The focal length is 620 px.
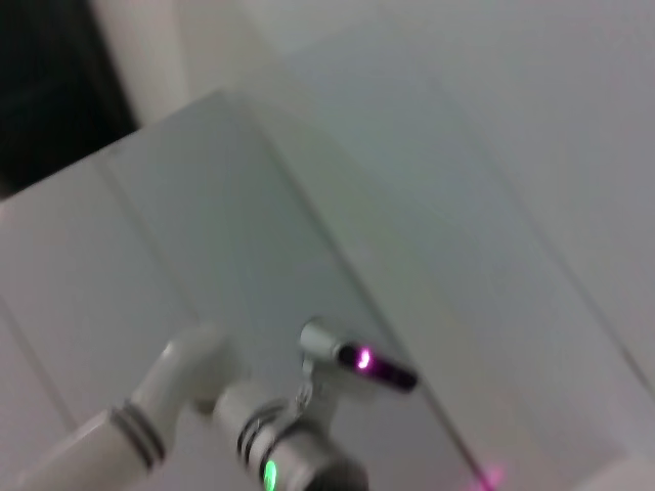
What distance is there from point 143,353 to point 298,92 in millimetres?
699

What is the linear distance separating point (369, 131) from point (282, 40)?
0.23 meters

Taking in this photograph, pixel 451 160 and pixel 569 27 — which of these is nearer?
pixel 569 27

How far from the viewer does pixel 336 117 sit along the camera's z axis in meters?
1.00

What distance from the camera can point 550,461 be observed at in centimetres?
100.6

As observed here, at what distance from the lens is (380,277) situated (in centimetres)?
123.8

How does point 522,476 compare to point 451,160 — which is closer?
point 451,160

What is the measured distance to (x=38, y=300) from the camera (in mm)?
1392

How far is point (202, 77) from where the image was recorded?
1.50 metres

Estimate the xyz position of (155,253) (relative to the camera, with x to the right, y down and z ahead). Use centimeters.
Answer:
(-40.8, 1.3, 141.3)

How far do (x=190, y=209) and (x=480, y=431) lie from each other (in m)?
0.79

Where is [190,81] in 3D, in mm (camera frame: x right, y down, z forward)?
(-362, -421, 1574)

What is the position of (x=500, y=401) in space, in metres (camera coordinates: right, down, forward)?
(0.279, 0.258, 1.044)

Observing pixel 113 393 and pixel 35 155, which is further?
pixel 35 155

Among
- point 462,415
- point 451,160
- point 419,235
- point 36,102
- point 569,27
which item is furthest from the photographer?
point 36,102

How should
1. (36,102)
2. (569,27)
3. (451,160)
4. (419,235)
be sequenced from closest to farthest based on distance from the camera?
1. (569,27)
2. (451,160)
3. (419,235)
4. (36,102)

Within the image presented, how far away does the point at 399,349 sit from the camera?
140.5cm

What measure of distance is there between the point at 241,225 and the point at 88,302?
0.38 metres

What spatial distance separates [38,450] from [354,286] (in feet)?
2.57

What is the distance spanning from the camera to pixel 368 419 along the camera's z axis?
1396 millimetres

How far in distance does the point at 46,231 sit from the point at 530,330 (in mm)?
1083

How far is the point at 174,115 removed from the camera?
1.45 m

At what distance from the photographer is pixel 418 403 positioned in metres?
1.39
